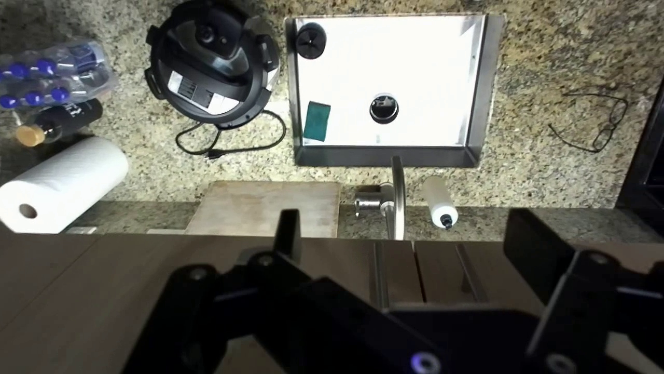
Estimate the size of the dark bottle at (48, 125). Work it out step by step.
True span ≈ 21.8 cm
Edges: (17, 137), (101, 106)
Span in the image = sqrt((101 - 17)^2 + (137 - 106)^2) = 90 px
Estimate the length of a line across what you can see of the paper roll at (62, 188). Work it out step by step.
True span ≈ 15.4 cm
Edges: (46, 160), (78, 215)
Span in the image = sqrt((78 - 46)^2 + (215 - 160)^2) = 64 px
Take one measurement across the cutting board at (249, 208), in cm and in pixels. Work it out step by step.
True span ≈ 36.9 cm
Edges: (198, 207), (338, 210)
Span in the image = sqrt((338 - 198)^2 + (210 - 207)^2) = 140 px
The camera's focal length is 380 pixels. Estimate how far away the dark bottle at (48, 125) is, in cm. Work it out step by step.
Distance from the camera = focal length * true span / span in the image = 380 * 21.8 / 90 = 92.0 cm
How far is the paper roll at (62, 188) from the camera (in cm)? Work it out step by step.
Distance from the camera = focal length * true span / span in the image = 380 * 15.4 / 64 = 91.4 cm
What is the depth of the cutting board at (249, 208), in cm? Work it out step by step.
Distance from the camera = focal length * true span / span in the image = 380 * 36.9 / 140 = 100.2 cm
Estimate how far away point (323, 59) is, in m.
1.102
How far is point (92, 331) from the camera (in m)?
0.358
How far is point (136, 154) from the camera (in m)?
1.081
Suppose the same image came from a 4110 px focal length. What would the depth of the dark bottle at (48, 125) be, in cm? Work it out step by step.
Distance from the camera = focal length * true span / span in the image = 4110 * 21.8 / 90 = 995.5 cm
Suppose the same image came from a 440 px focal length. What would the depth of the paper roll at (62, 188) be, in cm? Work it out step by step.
Distance from the camera = focal length * true span / span in the image = 440 * 15.4 / 64 = 105.9 cm
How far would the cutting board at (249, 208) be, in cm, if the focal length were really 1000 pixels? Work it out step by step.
Distance from the camera = focal length * true span / span in the image = 1000 * 36.9 / 140 = 263.6 cm
